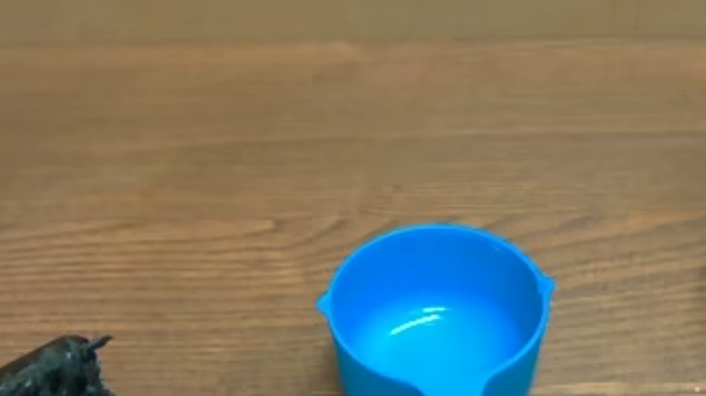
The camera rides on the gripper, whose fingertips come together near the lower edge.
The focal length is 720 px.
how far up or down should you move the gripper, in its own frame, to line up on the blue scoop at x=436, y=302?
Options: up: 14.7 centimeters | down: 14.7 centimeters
down: 14.7 centimeters
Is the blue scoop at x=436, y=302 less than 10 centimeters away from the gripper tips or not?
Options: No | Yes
No
